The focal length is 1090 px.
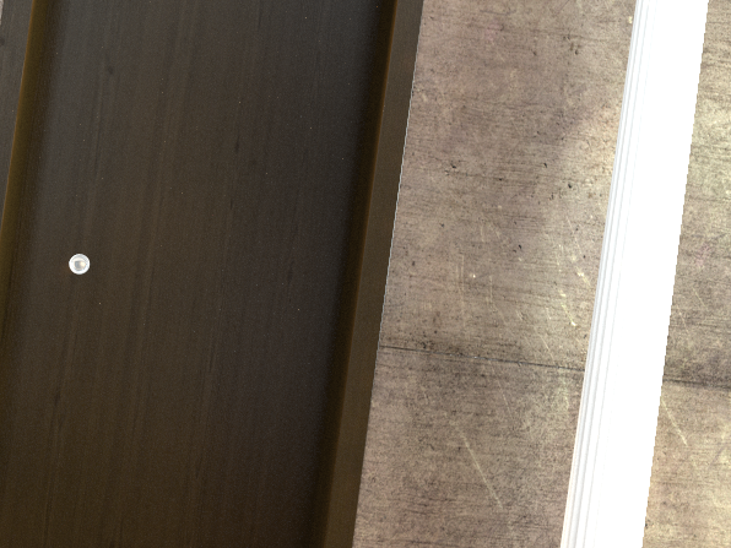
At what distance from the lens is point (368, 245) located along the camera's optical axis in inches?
105

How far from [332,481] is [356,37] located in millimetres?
1154

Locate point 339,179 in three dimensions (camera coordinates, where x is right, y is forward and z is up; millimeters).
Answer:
(-71, 2894, 252)

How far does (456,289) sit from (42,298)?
1.06 m

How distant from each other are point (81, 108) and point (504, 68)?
1086mm

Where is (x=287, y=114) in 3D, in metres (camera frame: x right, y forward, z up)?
(-0.21, 2.86, 0.42)

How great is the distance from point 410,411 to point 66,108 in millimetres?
1165

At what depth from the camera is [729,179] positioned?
283cm

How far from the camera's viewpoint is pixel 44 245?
2775 mm

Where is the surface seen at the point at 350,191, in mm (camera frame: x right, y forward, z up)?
(-41, 2901, 220)

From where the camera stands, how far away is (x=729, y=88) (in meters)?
2.82

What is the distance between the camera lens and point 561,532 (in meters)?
2.81

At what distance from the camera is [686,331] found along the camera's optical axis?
9.31ft

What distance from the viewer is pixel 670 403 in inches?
112

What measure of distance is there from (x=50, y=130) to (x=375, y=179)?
2.78 ft

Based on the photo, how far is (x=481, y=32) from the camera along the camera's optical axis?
106 inches

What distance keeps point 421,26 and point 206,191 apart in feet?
2.31

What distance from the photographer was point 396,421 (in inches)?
107
